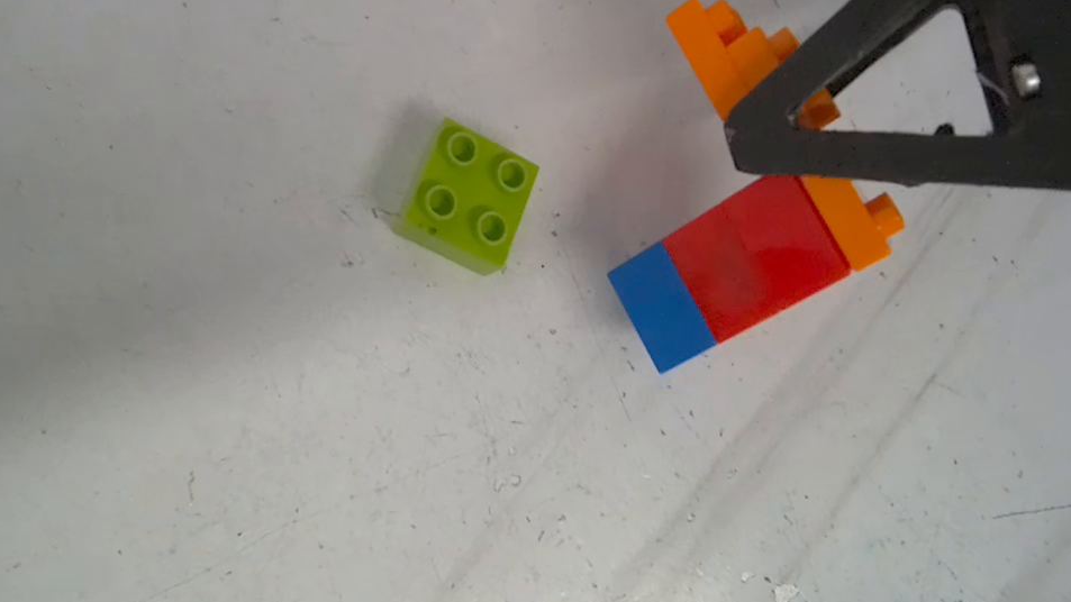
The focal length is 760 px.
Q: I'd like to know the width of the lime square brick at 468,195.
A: 3.1cm.
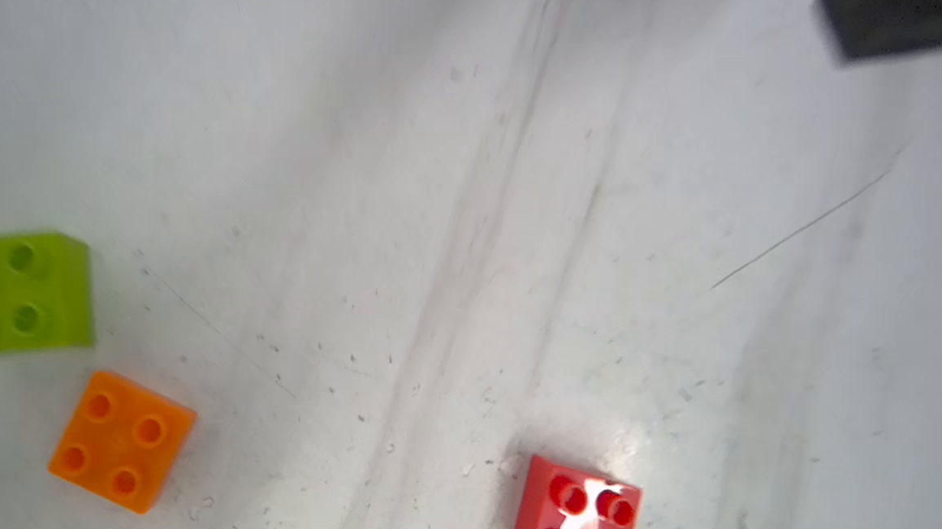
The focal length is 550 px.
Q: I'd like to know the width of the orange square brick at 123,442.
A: 3.0cm.
